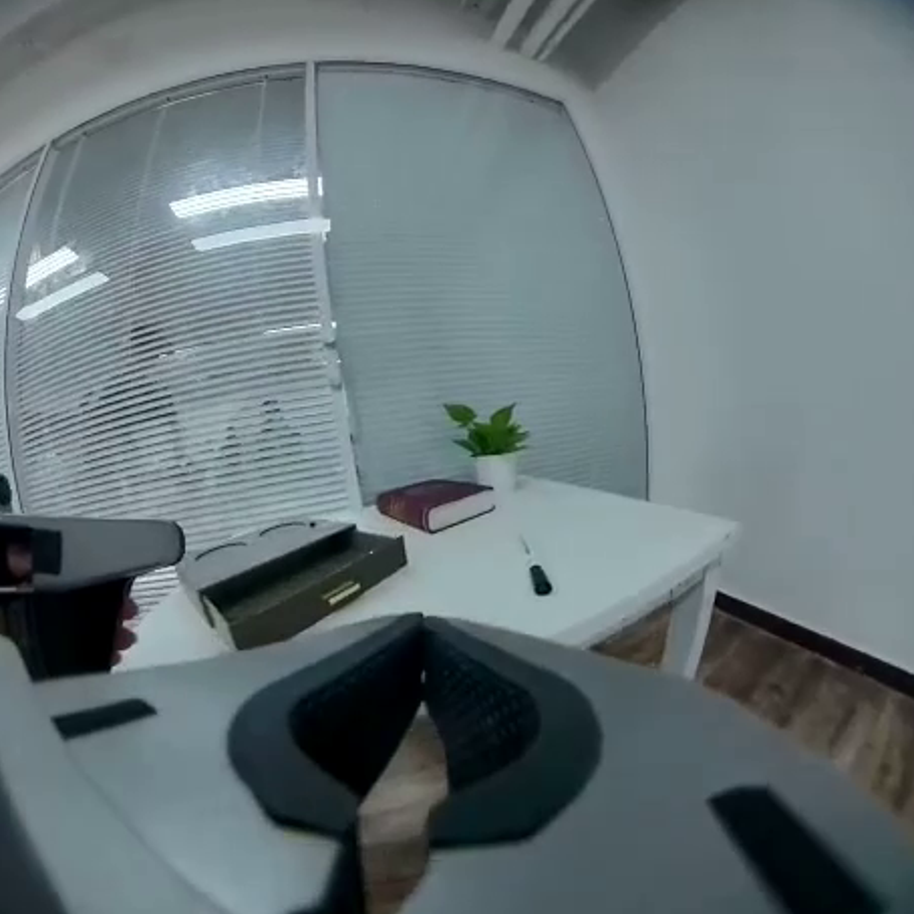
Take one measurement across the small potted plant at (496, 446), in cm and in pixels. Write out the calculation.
Physical size ≈ 14.7 cm
Edge pixels: (460, 446), (524, 446)
Size in pixels = 524 - 460 = 64 px
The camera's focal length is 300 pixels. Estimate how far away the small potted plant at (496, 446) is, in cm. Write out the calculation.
Distance from the camera = focal length * physical size / size in pixels = 300 * 14.7 / 64 = 68.9 cm
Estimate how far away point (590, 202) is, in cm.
90.8
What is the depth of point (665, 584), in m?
0.27
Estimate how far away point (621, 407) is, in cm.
101.4
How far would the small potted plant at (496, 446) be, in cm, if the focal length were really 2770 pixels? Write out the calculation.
Distance from the camera = focal length * physical size / size in pixels = 2770 * 14.7 / 64 = 636.2 cm
